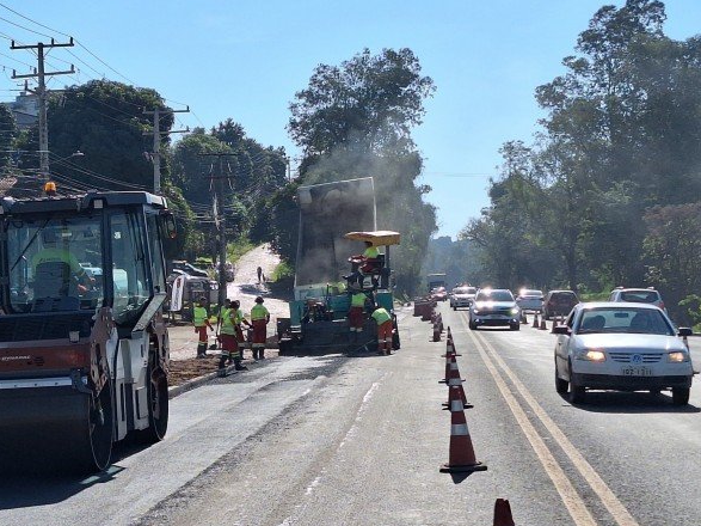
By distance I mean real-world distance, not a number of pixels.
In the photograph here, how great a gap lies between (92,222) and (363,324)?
18.5 m

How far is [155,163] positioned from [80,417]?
146 ft

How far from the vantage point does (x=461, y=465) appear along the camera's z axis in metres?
10.6

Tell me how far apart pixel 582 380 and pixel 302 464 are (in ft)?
20.5

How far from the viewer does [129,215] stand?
12.8 m

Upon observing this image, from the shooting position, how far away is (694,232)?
57304mm

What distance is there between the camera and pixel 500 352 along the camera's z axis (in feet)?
99.5

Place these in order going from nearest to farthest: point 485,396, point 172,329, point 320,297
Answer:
1. point 485,396
2. point 320,297
3. point 172,329

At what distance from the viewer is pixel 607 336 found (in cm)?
1677

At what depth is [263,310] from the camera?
97.3 feet

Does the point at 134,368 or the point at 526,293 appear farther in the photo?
the point at 526,293

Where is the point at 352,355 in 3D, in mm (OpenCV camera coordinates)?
(62, 2459, 29815)

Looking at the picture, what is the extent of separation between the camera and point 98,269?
1227 cm

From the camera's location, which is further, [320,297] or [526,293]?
[526,293]

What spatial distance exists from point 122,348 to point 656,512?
19.9ft

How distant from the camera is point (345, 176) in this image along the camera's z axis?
228 feet

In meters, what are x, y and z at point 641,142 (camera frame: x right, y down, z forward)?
(20.22, -8.33, 78.44)

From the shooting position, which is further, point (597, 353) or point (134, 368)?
point (597, 353)

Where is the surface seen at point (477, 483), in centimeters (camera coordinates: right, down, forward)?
(112, 195, 998)

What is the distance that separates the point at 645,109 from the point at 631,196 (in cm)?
706

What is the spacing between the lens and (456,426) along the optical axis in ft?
35.0

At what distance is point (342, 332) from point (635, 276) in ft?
153

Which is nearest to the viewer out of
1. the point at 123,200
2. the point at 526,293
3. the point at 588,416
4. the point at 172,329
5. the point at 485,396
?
the point at 123,200
